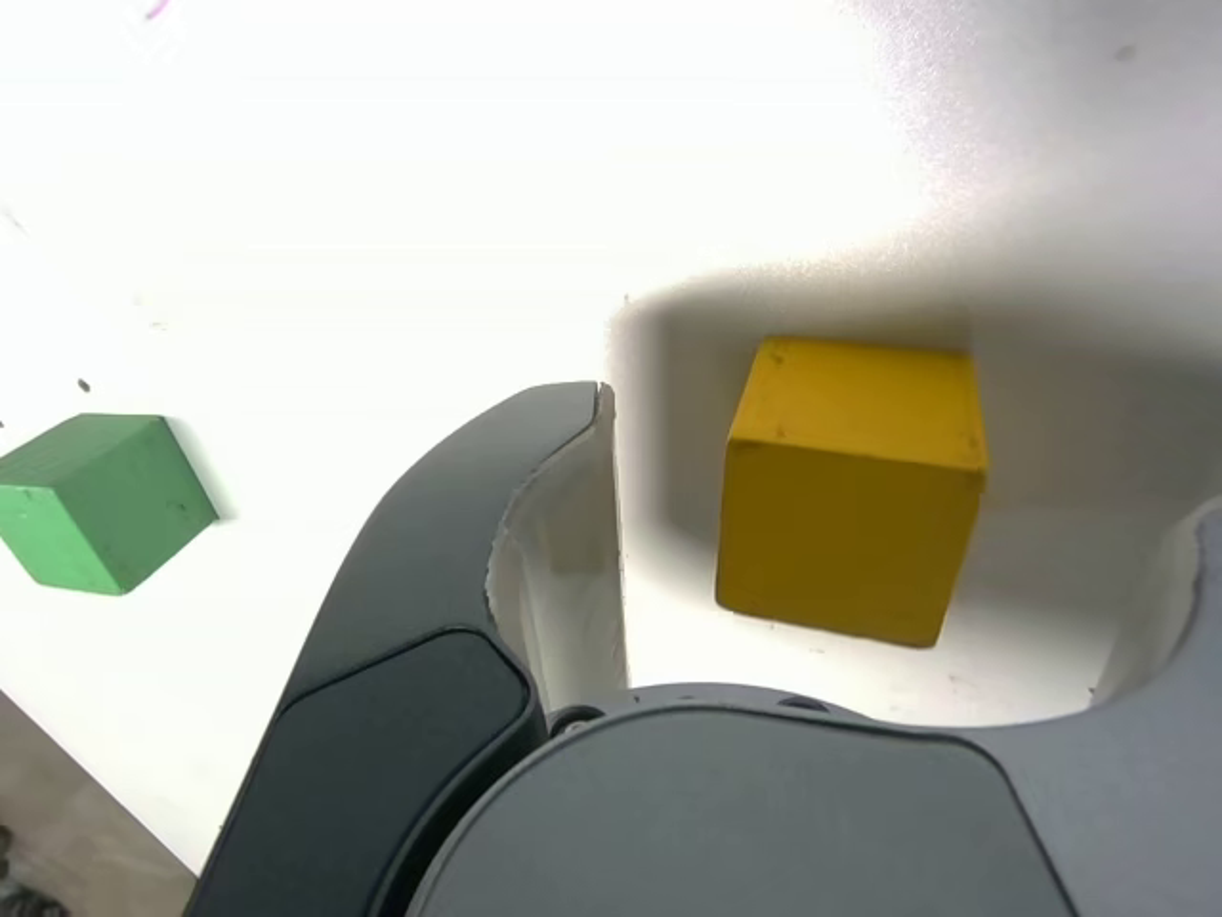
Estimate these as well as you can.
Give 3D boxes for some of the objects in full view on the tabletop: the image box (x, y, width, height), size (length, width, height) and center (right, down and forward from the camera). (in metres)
1. yellow cube: [716, 338, 271, 308]; [0.039, 0.039, 0.040]; [0.045, 0.003, 0.143] m

